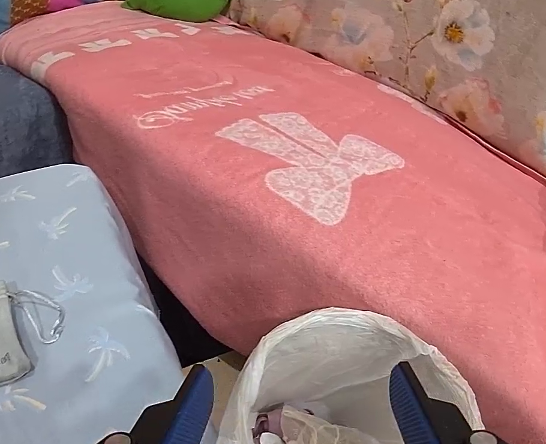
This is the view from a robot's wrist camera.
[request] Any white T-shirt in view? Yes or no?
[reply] no
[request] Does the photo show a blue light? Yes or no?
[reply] no
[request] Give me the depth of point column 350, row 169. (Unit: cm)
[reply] 52.0 centimeters
